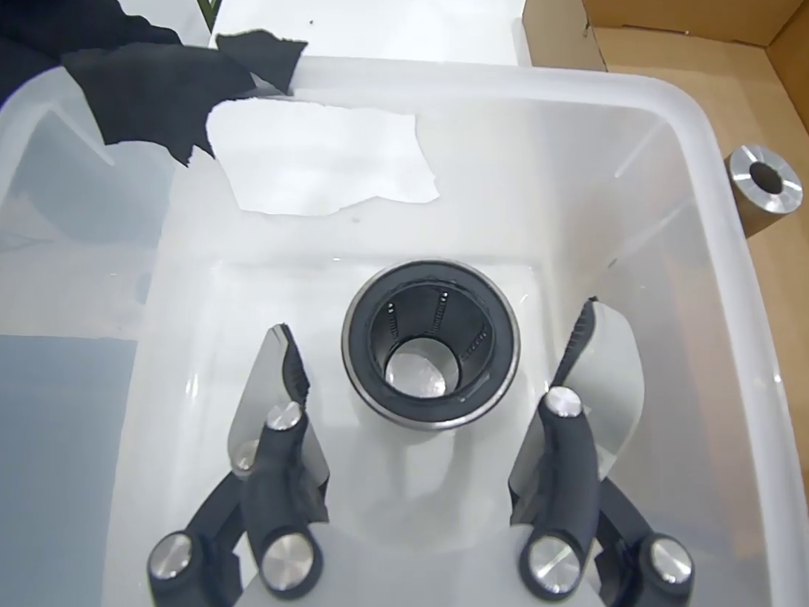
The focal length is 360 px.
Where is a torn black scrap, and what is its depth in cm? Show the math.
Position in the image: (160, 95)
Opposite edges: (184, 46), (194, 146)
Apparent span = sqrt((194 - 184)^2 + (146 - 46)^2) = 100 px
True span ≈ 2.9 cm
Distance = focal length * true span / apparent span = 360 * 2.9 / 100 = 10.4 cm
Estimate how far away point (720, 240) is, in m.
0.086
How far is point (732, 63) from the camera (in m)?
0.240
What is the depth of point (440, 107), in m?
0.101
